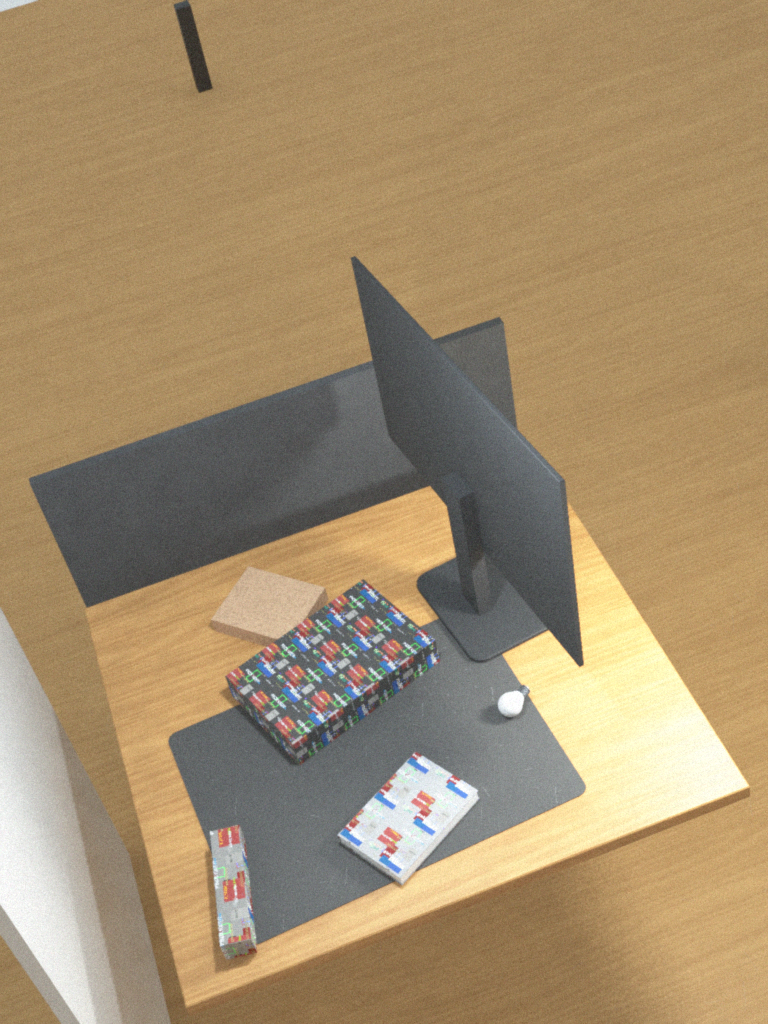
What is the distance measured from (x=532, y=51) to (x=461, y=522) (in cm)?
327.4

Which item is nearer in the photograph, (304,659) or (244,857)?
(244,857)

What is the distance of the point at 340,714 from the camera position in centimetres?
226.5

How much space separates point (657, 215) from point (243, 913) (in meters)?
2.85

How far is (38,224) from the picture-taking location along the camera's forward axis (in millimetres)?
4824

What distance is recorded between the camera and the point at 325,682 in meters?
2.30

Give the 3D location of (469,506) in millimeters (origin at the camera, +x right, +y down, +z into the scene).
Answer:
(128, -8, 2234)

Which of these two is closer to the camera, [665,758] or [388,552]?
[665,758]

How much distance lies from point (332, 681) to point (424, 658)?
150mm

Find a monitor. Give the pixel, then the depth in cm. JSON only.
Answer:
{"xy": [479, 492], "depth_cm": 219.7}

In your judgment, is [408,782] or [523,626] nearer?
[408,782]

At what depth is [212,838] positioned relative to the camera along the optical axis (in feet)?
7.06

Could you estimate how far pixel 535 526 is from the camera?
2.03m

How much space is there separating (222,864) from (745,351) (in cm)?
227.8

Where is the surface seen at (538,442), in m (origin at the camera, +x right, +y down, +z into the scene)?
(0.387, -0.174, 3.735)

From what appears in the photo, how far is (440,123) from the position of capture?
4863 mm

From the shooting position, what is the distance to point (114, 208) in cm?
481.8

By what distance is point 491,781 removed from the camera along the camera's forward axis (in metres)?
2.19
